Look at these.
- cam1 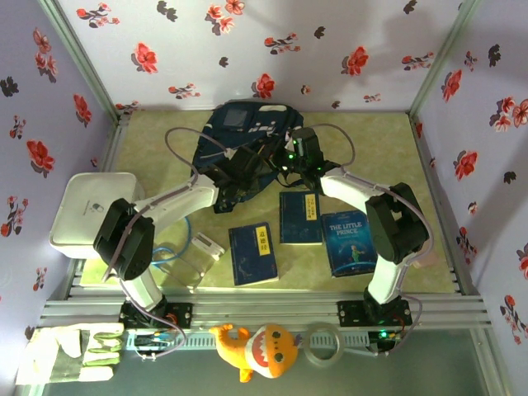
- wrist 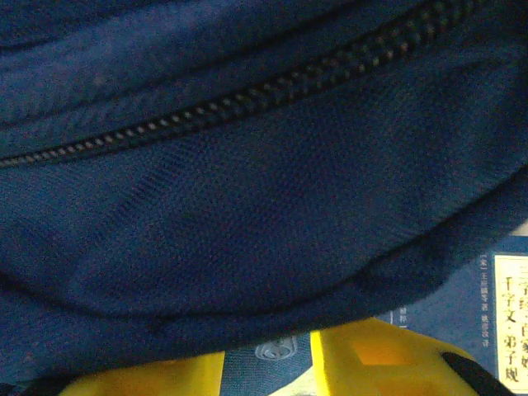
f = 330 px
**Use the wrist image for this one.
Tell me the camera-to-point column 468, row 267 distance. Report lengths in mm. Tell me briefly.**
It's roughly 228 mm from the lens.

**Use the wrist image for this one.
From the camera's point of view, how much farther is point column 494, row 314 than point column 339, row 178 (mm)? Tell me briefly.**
Close to 148 mm.

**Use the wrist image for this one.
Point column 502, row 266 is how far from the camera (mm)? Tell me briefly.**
The camera is 227 mm from point column 502, row 266.

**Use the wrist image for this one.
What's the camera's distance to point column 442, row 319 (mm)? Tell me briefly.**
It's 219 mm away.

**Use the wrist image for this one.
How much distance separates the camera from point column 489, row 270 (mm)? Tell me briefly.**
229 mm.

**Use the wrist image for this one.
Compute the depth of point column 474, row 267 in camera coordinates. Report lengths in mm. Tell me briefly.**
Estimated at 228 mm.

